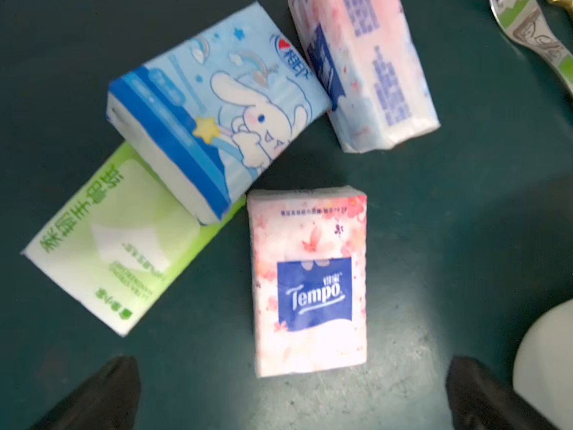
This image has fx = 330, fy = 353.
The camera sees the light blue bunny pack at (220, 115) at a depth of 117 millimeters.
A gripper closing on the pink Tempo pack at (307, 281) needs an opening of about 43 millimeters.
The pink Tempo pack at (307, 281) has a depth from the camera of 128 millimeters.
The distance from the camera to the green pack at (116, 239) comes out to 131 millimeters.
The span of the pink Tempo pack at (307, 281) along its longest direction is 67 millimeters.
